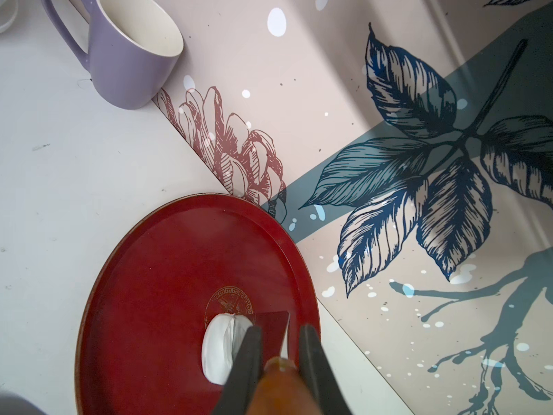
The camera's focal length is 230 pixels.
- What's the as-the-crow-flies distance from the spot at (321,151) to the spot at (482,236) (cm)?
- Estimated: 22.9 centimetres.
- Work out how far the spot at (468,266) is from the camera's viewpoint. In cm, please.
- That's 32.3 centimetres.
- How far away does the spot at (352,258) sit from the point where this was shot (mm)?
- It's about 387 millimetres away.
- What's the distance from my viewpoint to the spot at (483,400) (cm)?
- The depth is 45.5 centimetres.
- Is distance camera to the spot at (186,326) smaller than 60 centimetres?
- Yes.
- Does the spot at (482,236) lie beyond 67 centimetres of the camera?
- No.
